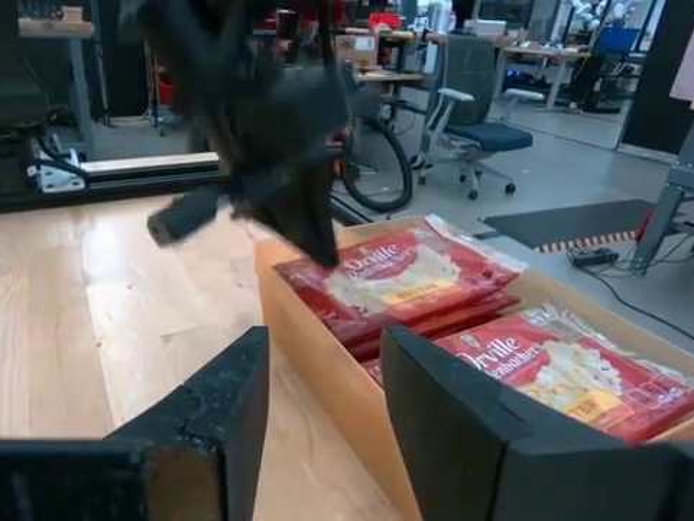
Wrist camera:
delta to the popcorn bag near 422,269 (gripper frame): 10.1 centimetres to the right, 7.6 centimetres down, 24.1 centimetres forward
